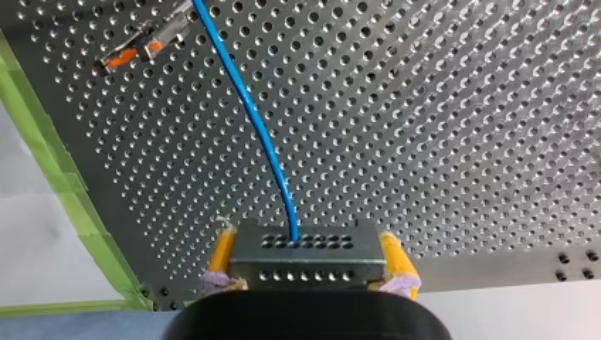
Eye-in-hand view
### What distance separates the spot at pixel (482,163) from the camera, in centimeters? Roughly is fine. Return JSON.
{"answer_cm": 42}

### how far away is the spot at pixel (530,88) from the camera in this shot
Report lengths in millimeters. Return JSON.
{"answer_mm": 376}

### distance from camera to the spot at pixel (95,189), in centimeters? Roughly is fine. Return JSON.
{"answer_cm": 49}

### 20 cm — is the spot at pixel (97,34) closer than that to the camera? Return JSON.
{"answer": false}

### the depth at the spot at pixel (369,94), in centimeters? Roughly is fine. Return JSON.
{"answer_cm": 39}

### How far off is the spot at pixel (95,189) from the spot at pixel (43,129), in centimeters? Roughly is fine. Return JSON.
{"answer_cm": 8}

